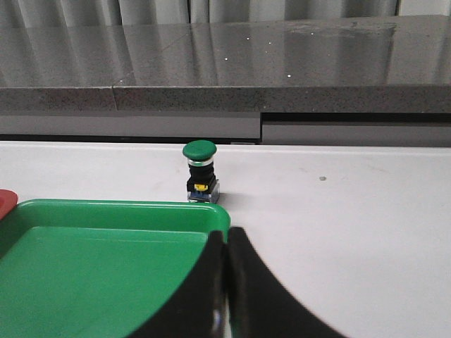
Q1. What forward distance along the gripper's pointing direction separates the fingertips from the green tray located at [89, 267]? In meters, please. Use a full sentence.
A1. The green tray located at [89, 267] lies ahead of the gripper tips, along the gripper axis, by 0.184 meters.

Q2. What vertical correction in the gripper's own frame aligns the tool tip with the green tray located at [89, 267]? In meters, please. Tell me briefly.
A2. It's 0.147 meters down.

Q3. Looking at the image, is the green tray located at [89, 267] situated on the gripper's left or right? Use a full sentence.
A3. For alignment with the green tray located at [89, 267], the direction of travel is left.

